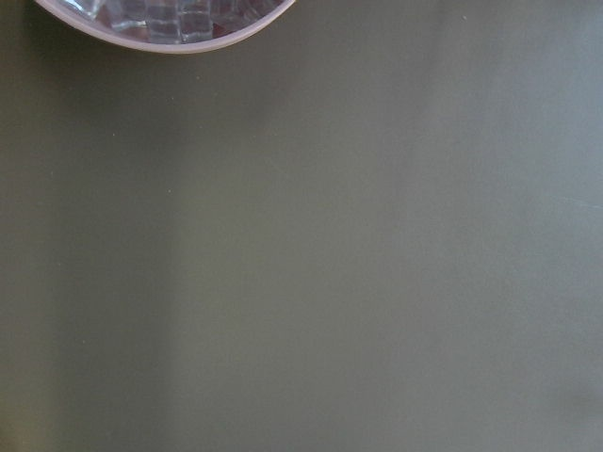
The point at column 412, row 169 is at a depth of 0.37 m.
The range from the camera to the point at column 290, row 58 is 0.34 m.
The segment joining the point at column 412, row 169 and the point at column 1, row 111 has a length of 0.32 m.
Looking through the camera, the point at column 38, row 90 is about 0.32 m away.
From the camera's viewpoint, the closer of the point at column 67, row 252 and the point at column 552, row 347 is the point at column 67, row 252.
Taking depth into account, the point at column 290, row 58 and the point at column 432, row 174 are 0.15 m apart.
